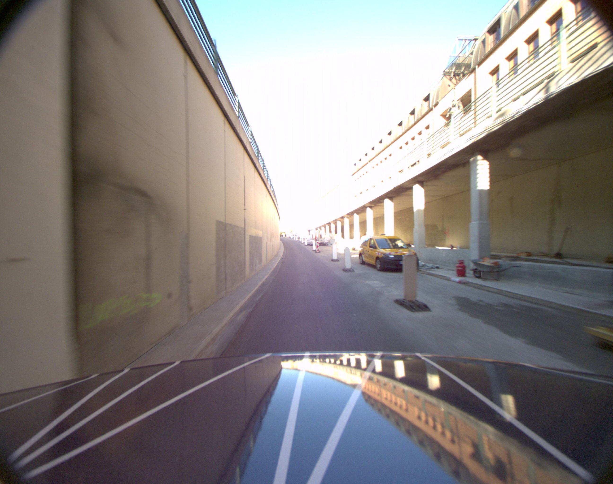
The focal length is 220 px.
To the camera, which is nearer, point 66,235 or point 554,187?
point 66,235

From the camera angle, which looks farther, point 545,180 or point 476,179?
point 545,180

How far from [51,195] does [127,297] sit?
4.32 feet

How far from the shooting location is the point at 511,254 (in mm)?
11719

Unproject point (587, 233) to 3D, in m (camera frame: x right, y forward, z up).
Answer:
(11.21, 8.63, 0.42)

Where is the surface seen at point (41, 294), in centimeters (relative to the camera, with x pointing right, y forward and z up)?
(-219, 177, -41)

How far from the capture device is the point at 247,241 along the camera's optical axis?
8527 mm

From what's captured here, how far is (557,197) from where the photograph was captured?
959 cm

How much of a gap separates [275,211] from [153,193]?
17564mm

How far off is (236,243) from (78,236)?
4946 millimetres

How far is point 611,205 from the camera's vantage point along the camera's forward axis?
7.94 meters

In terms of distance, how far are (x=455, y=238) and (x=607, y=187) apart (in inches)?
315

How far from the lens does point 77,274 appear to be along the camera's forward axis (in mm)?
2046

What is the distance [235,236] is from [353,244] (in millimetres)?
20208

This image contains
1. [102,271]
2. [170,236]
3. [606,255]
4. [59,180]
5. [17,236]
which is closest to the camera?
[17,236]

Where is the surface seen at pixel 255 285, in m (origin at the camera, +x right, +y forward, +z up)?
(-1.94, 7.98, -1.52)

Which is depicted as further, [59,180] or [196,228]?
[196,228]

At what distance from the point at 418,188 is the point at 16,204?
13.7 metres

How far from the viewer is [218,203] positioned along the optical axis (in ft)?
18.0

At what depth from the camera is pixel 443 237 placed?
56.3 ft

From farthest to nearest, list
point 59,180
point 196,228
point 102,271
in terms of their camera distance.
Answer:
point 196,228
point 102,271
point 59,180

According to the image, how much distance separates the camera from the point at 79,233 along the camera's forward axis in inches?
81.2

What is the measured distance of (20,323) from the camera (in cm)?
164
